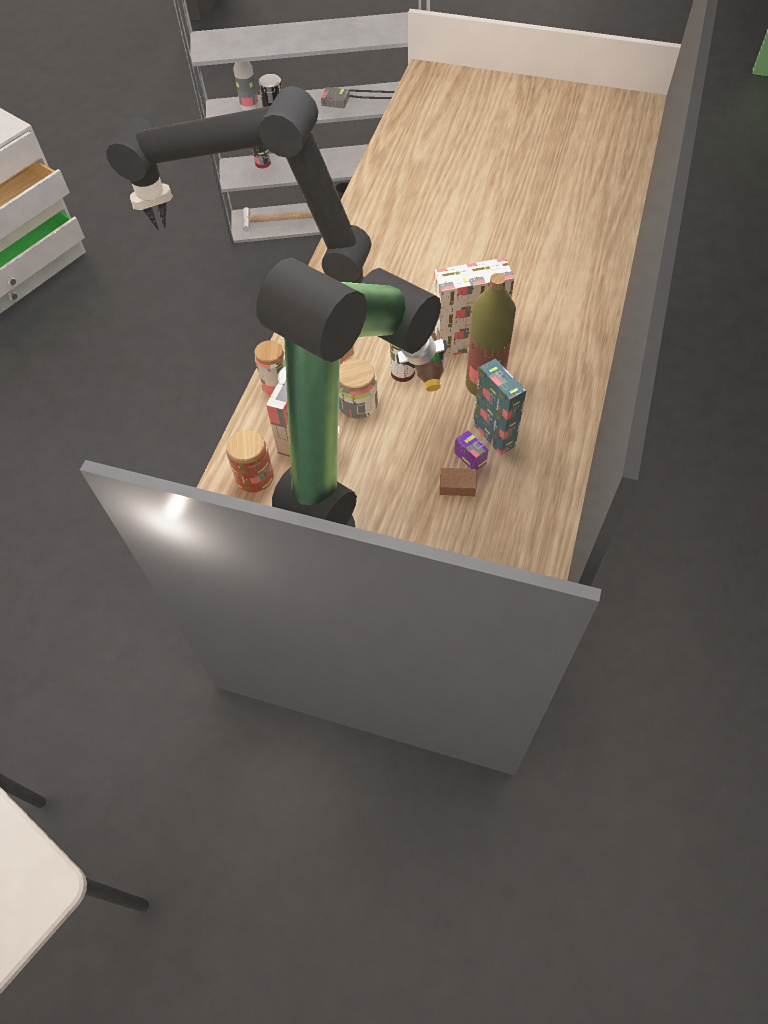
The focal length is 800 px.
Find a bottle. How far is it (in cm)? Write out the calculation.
Pixel: (490, 329)
Edges: (470, 332), (511, 336)
Span in the image = √((511 − 470)² + (336 − 332)²) = 41 px
Actual span ≈ 8.4 cm
Depth = focal length × actual span / span in the image = 800 × 8.4 / 41 = 163.9 cm
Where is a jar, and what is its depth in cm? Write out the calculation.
Pixel: (250, 461)
Edges: (240, 431), (260, 490)
Span in the image = √((260 − 240)² + (490 − 431)²) = 62 px
Actual span ≈ 13.2 cm
Depth = focal length × actual span / span in the image = 800 × 13.2 / 62 = 170.3 cm
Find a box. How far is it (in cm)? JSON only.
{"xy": [498, 406], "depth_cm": 160.8}
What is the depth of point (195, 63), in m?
2.484
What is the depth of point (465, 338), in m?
1.823
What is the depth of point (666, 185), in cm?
149.8
